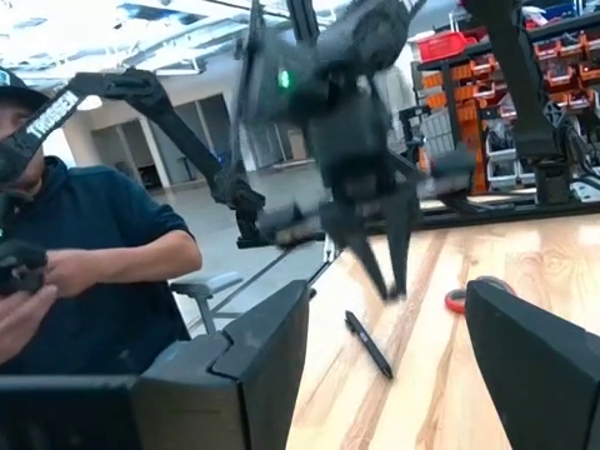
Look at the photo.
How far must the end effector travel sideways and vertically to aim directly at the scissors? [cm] 11.7 cm right / 19.0 cm down
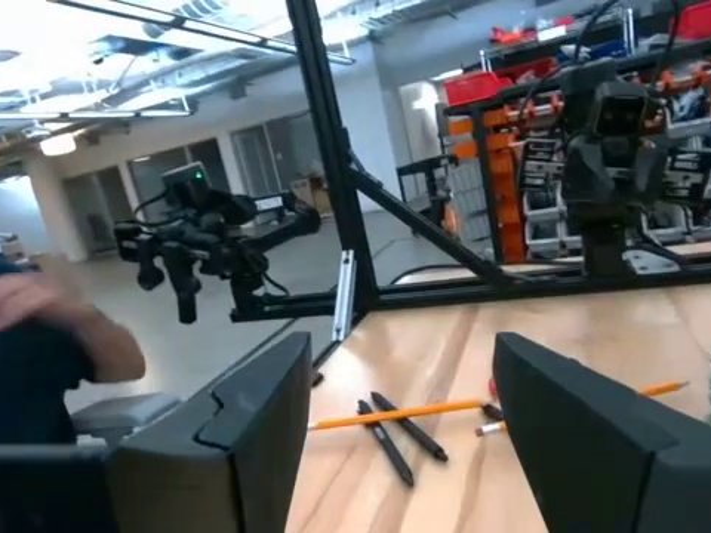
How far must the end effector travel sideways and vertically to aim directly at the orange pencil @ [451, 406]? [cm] 7.7 cm right / 21.8 cm down
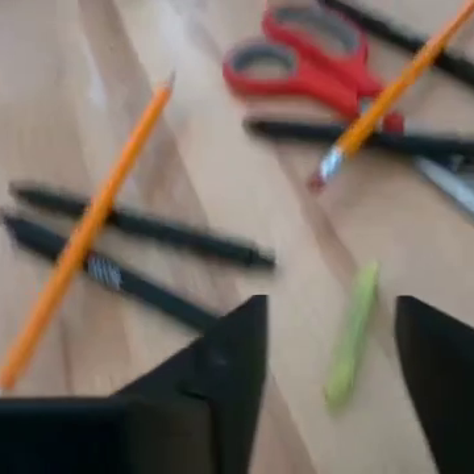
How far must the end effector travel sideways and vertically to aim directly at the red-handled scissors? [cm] 1.1 cm right / 5.6 cm up
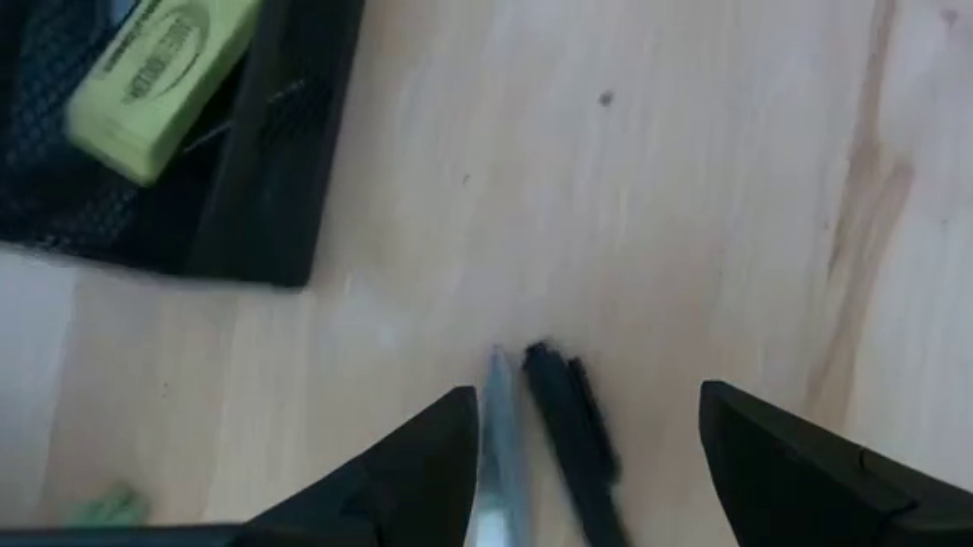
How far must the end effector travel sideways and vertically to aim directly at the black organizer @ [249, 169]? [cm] 7.2 cm left / 4.3 cm up
